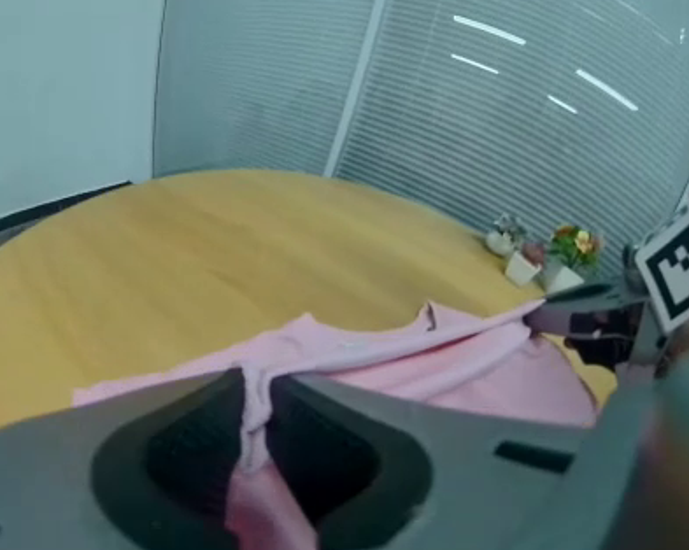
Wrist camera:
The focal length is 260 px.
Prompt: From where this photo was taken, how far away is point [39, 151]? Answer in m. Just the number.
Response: 0.621

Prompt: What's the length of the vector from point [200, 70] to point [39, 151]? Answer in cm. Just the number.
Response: 93.2

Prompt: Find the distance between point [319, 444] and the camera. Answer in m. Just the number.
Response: 0.081

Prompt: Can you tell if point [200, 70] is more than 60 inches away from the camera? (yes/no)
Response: No

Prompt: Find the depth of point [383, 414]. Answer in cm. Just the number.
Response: 8.0

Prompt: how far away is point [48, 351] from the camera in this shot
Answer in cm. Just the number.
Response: 9.5

